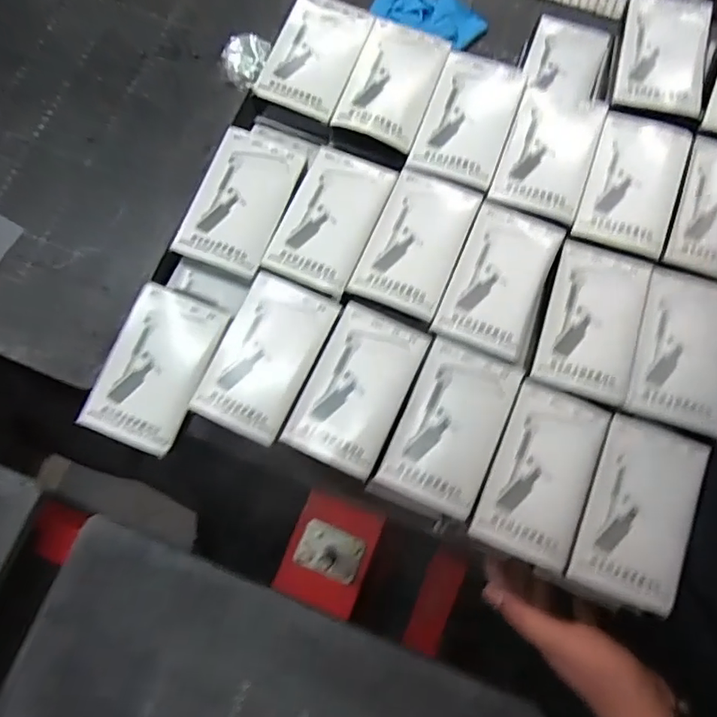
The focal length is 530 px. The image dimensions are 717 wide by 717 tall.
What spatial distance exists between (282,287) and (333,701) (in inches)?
14.28

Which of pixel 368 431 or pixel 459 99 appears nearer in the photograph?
pixel 368 431

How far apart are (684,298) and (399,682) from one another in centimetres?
39.7

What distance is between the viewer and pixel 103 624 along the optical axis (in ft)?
1.557

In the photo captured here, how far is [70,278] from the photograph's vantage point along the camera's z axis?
557 mm

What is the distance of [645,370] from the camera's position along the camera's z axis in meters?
0.388

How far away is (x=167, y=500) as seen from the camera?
688 mm

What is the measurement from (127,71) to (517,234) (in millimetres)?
495

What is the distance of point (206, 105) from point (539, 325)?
45.6 centimetres

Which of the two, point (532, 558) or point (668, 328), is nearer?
point (532, 558)

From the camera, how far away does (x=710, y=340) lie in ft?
1.278

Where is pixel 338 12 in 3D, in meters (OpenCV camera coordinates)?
(-0.017, -0.296, 0.456)

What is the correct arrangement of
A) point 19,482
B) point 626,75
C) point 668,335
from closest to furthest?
point 668,335
point 626,75
point 19,482

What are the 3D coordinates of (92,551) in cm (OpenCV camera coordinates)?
(-24.0, 17.3, 48.1)

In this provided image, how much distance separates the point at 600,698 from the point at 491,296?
0.897 feet

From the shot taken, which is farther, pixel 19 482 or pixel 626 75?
pixel 19 482

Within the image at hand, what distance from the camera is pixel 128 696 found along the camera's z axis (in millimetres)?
465

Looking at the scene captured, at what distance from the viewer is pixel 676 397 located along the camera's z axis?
14.90 inches

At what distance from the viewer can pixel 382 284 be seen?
1.311 feet

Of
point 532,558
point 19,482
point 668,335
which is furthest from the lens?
point 19,482

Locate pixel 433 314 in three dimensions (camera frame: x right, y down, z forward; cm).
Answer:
(5.5, -3.3, 39.6)

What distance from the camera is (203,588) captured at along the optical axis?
1.577 ft

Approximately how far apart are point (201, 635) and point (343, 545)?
0.147m
